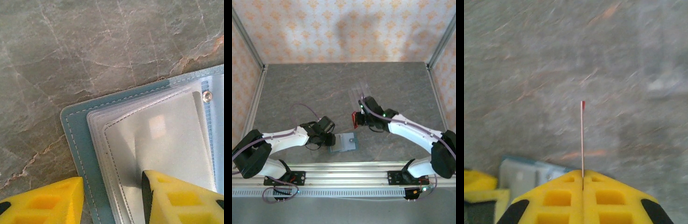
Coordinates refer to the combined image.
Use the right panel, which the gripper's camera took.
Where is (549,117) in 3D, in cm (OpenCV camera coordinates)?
(-3.4, 0.7, 23.6)

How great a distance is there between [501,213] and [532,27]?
242mm

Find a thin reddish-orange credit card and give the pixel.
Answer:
(582, 141)

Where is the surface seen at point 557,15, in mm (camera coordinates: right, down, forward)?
(-25, -131, 246)

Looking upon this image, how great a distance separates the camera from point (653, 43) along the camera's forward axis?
0.632ft

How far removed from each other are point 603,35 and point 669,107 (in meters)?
0.113

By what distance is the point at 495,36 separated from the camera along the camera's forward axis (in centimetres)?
28.9

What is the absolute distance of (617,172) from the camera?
19.6 cm

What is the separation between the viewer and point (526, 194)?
0.069 meters

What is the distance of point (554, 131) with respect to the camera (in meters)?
0.231

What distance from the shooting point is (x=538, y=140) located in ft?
0.787

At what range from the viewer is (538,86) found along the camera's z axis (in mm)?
247

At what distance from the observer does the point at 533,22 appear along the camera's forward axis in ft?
0.857

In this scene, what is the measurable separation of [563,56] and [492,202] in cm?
18.6

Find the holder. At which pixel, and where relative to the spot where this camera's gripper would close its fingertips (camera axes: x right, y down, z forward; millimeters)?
[521, 173], offset (-76, 47, 151)

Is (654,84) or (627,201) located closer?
(627,201)

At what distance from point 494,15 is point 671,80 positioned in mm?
283

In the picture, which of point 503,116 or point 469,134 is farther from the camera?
point 469,134

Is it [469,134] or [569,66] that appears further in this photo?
[469,134]
